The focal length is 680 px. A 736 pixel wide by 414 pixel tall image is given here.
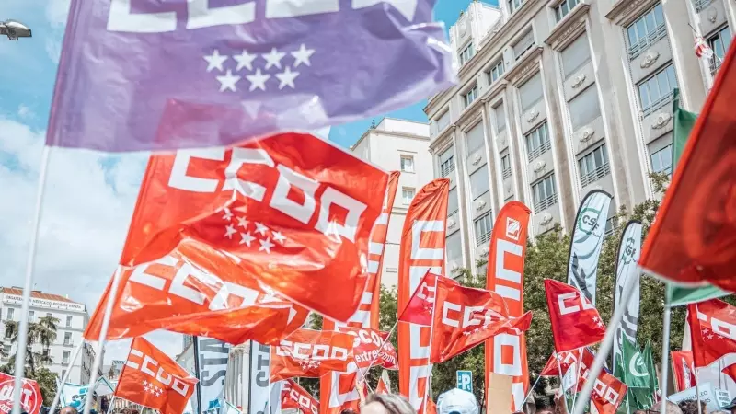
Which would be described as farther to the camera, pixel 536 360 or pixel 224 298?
pixel 536 360

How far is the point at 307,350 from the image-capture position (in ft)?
28.7

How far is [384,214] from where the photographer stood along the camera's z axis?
385 inches

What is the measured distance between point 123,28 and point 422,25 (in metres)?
1.50

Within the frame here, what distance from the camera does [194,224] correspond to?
3.84 metres

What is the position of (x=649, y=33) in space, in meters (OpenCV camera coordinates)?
(11.47, -7.08, 27.62)

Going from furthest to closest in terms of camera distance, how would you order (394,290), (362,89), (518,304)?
(394,290) → (518,304) → (362,89)

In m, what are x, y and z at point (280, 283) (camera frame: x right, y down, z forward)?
(-0.49, 0.43, 3.80)

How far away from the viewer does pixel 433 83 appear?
130 inches

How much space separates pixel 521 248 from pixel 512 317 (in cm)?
140

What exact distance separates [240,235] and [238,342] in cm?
185

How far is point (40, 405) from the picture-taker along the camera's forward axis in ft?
45.7

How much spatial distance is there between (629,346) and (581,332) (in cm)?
149

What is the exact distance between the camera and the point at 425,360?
9.12 meters

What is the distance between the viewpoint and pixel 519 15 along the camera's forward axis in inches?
1441

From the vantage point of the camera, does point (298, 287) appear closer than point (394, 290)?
Yes

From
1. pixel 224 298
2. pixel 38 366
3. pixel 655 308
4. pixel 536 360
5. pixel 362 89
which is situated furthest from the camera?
pixel 38 366

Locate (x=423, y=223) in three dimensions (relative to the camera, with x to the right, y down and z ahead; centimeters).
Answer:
(88, 25, 1067)

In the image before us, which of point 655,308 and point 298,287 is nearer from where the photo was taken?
point 298,287

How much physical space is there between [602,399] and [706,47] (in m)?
16.1

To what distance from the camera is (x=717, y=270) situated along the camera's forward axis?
2.73m

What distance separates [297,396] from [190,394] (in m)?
3.22

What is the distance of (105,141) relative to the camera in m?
3.17
